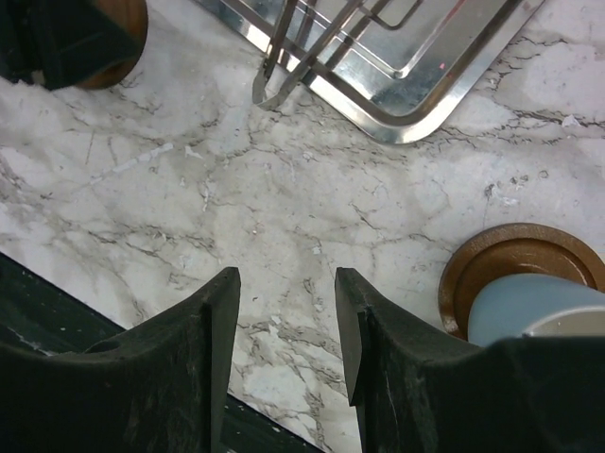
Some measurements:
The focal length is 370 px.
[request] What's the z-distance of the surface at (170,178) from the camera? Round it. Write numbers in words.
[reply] thirty-one centimetres
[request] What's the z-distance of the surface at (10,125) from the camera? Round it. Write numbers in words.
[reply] thirty-four centimetres
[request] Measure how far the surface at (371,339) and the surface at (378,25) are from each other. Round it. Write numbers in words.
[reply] twenty-five centimetres
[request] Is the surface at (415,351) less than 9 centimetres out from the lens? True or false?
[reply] true
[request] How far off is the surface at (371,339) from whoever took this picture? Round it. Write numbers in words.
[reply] eight centimetres
